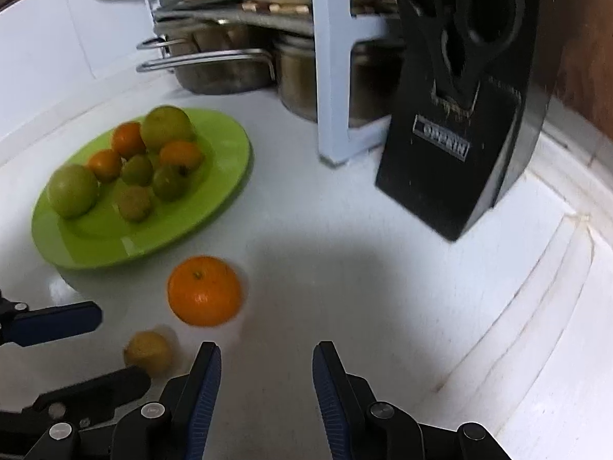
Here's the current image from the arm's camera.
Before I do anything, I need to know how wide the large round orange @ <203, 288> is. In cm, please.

4 cm.

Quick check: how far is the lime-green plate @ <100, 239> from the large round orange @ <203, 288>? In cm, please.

12 cm.

